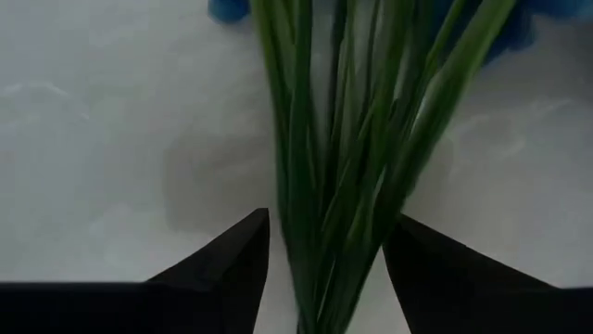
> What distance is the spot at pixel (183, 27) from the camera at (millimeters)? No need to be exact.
100 millimeters
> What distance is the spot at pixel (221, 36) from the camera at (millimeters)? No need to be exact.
101 millimeters
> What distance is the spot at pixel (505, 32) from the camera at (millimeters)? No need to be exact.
96 millimeters
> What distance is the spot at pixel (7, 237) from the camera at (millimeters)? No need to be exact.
118 millimeters
